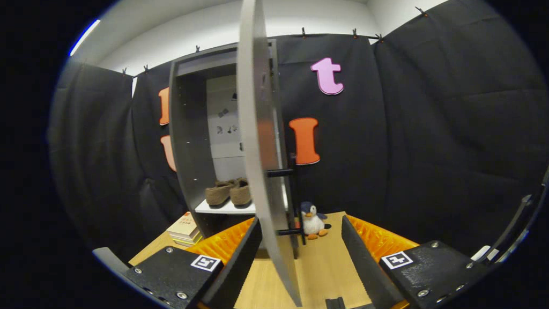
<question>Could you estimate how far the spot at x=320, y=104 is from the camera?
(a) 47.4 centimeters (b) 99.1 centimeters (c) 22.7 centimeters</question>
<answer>(b) 99.1 centimeters</answer>
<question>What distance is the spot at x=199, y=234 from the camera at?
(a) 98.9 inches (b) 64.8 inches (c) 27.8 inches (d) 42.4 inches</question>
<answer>(c) 27.8 inches</answer>
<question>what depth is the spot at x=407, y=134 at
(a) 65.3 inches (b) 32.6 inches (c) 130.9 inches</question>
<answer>(b) 32.6 inches</answer>
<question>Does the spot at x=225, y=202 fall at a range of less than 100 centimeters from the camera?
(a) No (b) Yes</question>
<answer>(b) Yes</answer>
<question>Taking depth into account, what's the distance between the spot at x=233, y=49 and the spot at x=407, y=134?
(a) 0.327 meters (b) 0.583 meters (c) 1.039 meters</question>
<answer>(c) 1.039 meters</answer>
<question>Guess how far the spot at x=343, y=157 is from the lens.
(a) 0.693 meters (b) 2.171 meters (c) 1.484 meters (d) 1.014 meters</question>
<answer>(d) 1.014 meters</answer>
